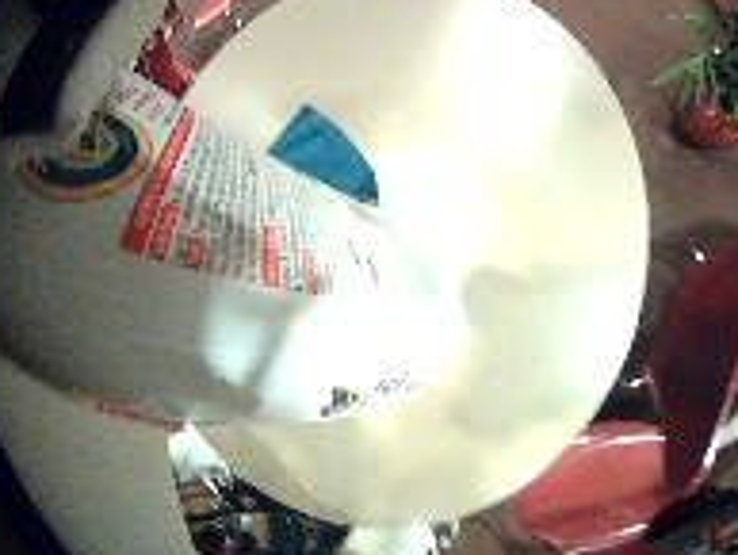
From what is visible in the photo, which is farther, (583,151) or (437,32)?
(437,32)

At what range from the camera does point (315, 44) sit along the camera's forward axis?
444mm

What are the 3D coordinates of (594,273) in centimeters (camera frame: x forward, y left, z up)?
(23.1, -22.1, -0.5)

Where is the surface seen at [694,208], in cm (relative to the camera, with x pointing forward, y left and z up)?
(61.8, -122.8, 21.2)

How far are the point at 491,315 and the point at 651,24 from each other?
1.863 meters

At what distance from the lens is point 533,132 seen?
26.1 centimetres

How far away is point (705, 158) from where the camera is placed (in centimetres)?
56.5

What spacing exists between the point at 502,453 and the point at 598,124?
1.296 feet

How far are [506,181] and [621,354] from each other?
0.226m

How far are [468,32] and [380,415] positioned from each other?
52.8cm

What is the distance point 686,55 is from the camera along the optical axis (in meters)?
0.533

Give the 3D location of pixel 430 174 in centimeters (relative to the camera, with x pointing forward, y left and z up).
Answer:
(32.3, -6.8, 12.1)

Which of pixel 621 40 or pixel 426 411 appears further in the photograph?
pixel 621 40

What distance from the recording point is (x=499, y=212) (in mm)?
283

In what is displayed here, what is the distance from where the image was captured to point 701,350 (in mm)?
242

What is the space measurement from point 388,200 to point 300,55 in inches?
14.55

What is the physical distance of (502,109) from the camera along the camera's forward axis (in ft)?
0.915

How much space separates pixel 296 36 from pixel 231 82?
0.619 feet

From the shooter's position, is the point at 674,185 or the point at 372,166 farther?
the point at 674,185

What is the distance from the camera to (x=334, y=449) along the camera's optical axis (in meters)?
0.389

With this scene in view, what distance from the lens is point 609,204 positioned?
0.220 meters
